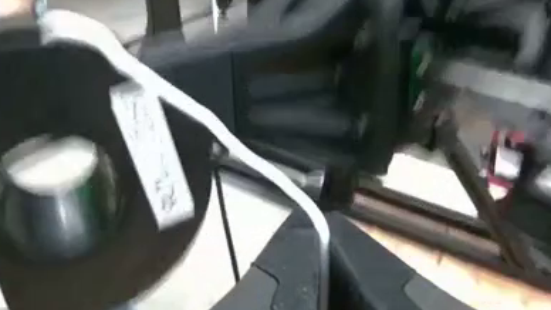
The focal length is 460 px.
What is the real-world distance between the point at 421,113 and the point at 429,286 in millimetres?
68

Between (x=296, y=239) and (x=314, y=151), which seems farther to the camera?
(x=314, y=151)

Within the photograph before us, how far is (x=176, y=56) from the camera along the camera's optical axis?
0.389 feet

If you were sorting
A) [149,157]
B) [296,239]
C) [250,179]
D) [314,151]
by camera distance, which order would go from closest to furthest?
1. [296,239]
2. [149,157]
3. [314,151]
4. [250,179]

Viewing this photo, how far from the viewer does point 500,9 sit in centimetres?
11.2

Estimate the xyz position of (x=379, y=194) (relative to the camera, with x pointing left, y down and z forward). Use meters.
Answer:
(-0.136, 0.051, 0.600)

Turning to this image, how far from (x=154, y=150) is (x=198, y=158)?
1.1 centimetres

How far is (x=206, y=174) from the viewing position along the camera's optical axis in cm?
11.3

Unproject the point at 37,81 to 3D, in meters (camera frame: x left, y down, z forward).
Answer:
(0.047, -0.015, 0.091)

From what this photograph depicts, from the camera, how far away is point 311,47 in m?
0.126

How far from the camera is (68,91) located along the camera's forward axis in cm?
9.5

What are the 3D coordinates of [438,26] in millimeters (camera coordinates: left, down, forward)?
(-45, -35, 125)

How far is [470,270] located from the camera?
523 mm

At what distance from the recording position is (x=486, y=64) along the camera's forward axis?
10.8cm

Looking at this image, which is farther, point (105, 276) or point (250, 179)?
point (250, 179)

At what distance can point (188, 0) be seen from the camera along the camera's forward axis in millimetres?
3578

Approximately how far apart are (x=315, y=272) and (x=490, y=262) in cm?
51.7

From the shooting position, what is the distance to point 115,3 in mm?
3321

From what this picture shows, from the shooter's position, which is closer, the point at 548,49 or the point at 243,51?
the point at 548,49

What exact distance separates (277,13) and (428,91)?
0.051 m

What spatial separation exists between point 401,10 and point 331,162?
46 mm

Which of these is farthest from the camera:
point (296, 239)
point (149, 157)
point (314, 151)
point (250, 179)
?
point (250, 179)

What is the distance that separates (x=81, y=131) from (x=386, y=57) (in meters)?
0.075
